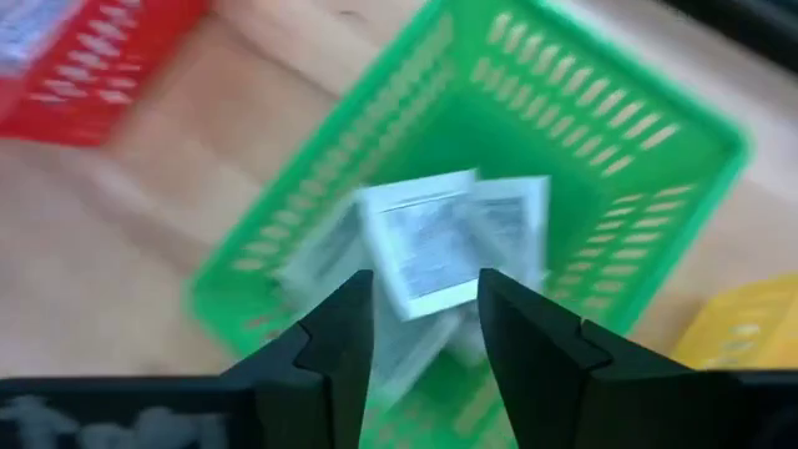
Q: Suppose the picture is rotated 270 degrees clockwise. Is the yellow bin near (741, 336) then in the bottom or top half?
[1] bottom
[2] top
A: [2]
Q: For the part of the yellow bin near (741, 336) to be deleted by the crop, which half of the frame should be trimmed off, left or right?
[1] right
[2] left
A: [1]
